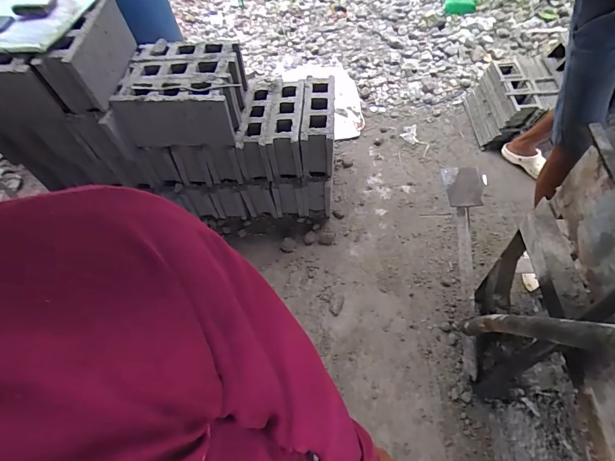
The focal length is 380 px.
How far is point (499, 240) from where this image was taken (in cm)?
159.4

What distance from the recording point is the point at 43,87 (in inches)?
48.50

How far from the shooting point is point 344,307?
1488mm

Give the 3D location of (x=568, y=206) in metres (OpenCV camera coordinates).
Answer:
(0.623, -0.058, 0.912)

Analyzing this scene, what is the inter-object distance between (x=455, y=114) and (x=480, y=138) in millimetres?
227

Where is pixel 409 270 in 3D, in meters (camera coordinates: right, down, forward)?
(0.420, 0.166, 1.576)

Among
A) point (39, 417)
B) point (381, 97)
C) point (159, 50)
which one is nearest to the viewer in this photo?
point (39, 417)

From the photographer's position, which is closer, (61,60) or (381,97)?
(61,60)

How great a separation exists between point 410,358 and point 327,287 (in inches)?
16.18

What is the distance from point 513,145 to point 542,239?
41.85 inches

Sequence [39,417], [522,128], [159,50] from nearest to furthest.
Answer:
[39,417] → [159,50] → [522,128]

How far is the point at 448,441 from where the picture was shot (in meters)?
1.222

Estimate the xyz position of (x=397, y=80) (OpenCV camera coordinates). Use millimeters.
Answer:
(548, -915, 2324)

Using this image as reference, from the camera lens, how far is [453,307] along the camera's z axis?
1.440 metres

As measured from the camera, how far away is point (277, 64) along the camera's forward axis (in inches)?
102.94

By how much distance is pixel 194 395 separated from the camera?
0.632ft

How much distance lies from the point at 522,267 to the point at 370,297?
1.787 feet

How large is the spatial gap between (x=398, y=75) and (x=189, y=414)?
247.6cm

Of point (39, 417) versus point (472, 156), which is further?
point (472, 156)

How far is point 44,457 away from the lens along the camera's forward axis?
141 mm

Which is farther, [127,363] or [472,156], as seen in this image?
[472,156]

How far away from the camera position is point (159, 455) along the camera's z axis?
0.176 metres

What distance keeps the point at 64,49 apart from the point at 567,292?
5.014 ft
